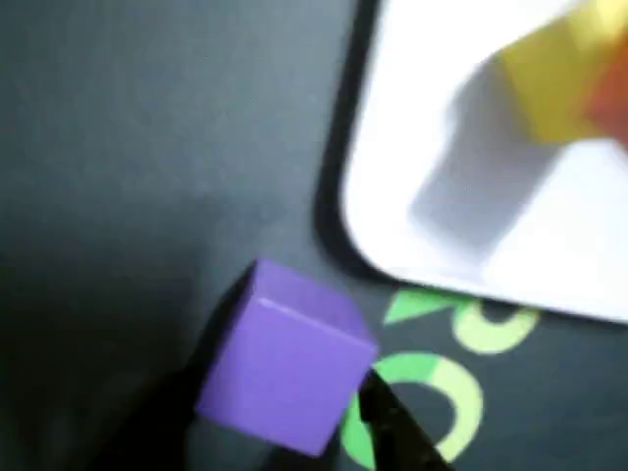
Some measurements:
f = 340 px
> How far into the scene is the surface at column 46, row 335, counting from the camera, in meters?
Approx. 0.099 meters.
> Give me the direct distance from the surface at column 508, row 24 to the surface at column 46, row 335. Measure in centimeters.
Approx. 15.4 centimeters.
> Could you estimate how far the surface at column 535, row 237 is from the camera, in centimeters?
Approx. 10.5 centimeters.
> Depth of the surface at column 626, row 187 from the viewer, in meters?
Approx. 0.104 meters.
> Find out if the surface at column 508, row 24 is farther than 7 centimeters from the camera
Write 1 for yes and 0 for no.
1
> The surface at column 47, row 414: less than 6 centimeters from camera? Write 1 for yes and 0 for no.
0
